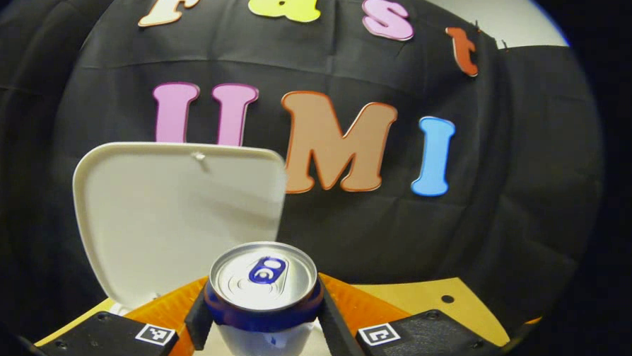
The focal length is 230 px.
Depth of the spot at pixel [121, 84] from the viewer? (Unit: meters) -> I'd say 0.430 m.
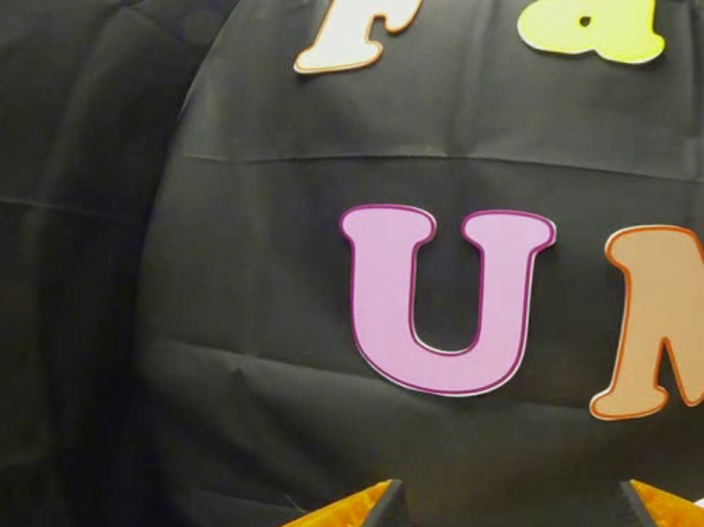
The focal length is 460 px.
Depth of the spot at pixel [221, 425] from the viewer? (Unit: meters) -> I'd say 0.756 m.
